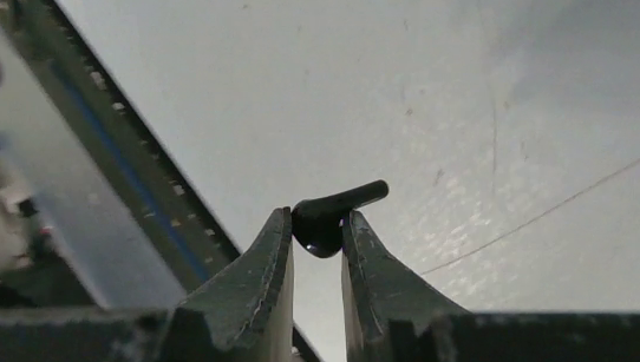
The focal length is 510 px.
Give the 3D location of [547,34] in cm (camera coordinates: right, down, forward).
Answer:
(6.1, -3.9, 13.4)

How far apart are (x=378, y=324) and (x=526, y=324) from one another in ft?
0.111

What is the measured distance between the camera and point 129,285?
0.598 m

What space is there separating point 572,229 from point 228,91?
17.1 cm

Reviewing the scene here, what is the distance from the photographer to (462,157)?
17.4cm

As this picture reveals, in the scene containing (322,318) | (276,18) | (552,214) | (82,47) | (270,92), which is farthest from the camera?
(82,47)

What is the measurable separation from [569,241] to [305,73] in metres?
0.117

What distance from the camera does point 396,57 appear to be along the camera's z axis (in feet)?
0.567

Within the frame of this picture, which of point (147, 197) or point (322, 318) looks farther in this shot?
point (147, 197)

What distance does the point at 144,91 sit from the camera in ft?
1.071

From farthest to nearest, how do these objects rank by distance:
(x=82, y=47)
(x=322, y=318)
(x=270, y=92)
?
(x=82, y=47), (x=322, y=318), (x=270, y=92)

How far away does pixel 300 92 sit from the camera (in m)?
0.218

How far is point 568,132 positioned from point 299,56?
10.9cm

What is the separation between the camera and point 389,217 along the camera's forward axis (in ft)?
0.712

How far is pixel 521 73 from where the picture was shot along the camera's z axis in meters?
0.144

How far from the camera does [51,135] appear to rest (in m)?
0.529

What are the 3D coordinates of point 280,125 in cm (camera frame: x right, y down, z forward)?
(-1.9, -2.6, 24.0)

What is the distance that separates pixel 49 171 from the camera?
61.8 centimetres

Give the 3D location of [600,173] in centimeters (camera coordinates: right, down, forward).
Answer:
(7.9, -0.2, 14.3)

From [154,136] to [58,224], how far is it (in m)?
0.473

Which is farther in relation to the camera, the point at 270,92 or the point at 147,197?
the point at 147,197

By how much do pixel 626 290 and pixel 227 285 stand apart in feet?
0.423

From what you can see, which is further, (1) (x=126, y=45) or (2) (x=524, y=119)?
(1) (x=126, y=45)
